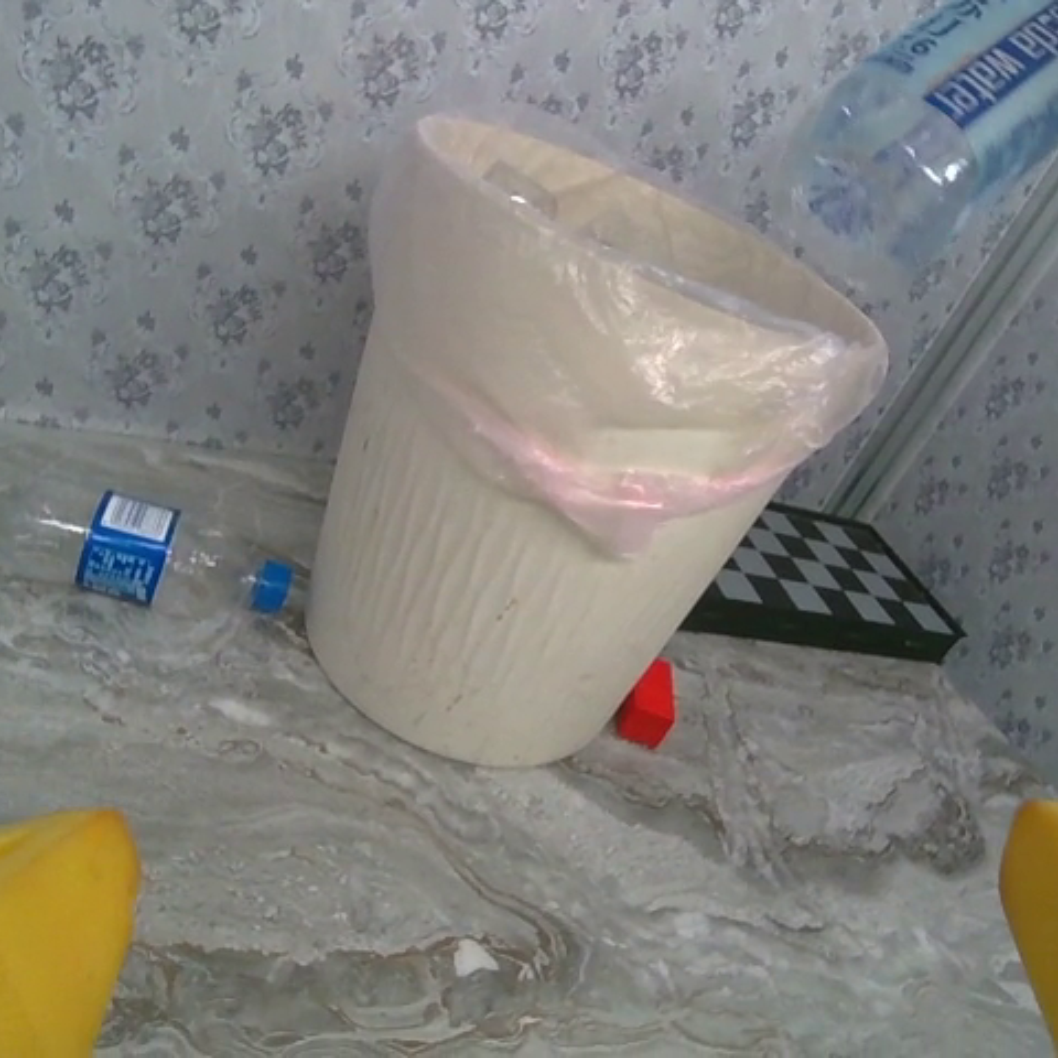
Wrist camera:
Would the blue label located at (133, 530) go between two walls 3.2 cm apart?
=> No.
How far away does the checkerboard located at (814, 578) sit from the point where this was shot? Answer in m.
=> 0.801 m or so.
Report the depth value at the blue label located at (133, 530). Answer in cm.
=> I'd say 47.2 cm.
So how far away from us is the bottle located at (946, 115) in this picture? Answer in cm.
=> It's about 25.0 cm away.
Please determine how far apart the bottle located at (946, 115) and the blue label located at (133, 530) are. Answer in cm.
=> approx 42.8 cm
